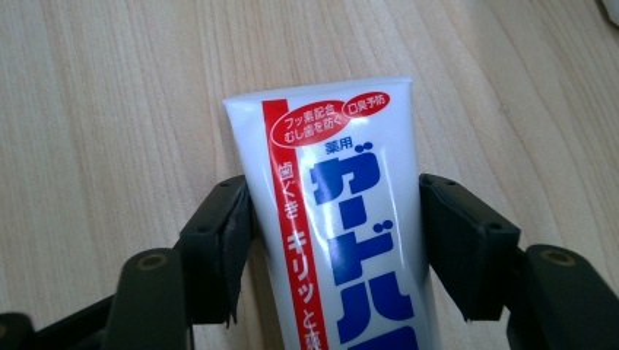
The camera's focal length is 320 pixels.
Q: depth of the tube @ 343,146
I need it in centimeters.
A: approx. 9.1 centimeters
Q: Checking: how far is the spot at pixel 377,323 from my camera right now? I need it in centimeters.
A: approx. 8.7 centimeters
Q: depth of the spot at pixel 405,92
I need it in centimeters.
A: approx. 9.8 centimeters
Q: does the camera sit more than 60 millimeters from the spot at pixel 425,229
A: yep
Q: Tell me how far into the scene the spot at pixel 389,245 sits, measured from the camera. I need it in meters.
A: approx. 0.089 meters
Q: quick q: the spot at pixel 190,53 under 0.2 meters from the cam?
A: yep
